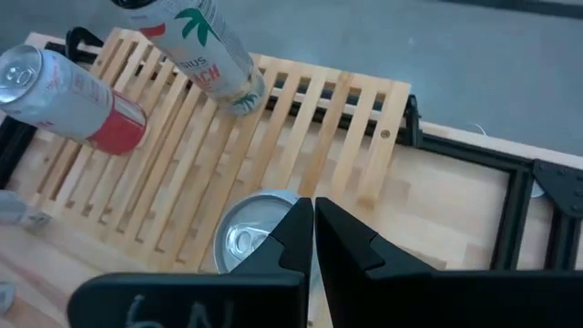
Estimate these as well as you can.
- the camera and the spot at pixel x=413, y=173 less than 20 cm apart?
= No.
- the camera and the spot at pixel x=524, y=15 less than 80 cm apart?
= No.
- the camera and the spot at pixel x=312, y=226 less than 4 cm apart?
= No.
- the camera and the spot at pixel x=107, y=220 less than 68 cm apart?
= Yes.
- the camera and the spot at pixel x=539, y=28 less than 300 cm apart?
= Yes.
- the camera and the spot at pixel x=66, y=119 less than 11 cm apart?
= No.
